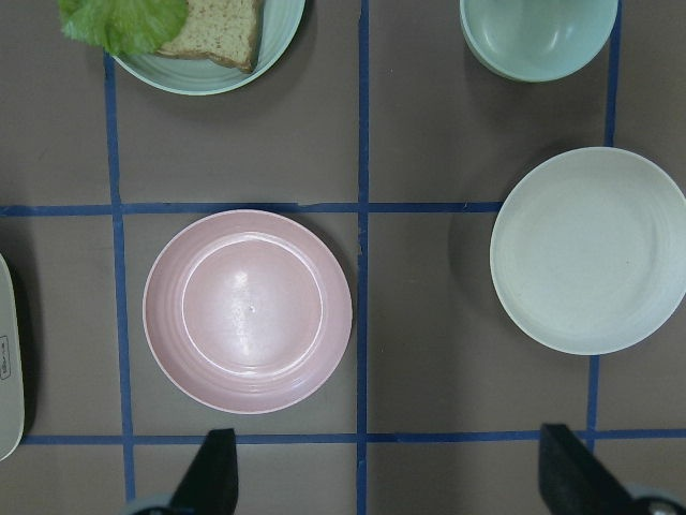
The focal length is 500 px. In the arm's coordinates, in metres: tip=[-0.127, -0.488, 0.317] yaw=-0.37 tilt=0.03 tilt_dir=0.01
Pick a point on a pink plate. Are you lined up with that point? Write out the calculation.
Pink plate: at (249, 310)
Going straight down, the gripper lands at: (351, 282)
Error right in the image: about -0.103 m
Error up in the image: about -0.026 m
Image right, in the arm's axes = (cos(yaw), sin(yaw)) = (cos(-0.37), sin(-0.37)) = (0.932, -0.362)
Image up, in the arm's axes = (-sin(yaw), cos(yaw)) = (0.362, 0.932)
Move = error right * image right + error up * image up = -0.103 * (0.932, -0.362) + (-0.026) * (0.362, 0.932) = (-0.105, 0.013) m
Goal = tip + move = (-0.127, -0.488) + (-0.105, 0.013) = (-0.232, -0.475) m
Length of the move = sqrt((-0.105)^2 + 0.013^2) = 0.106 m
Lined up (within 0.02 m)? 0.106 >= 0.02, so no
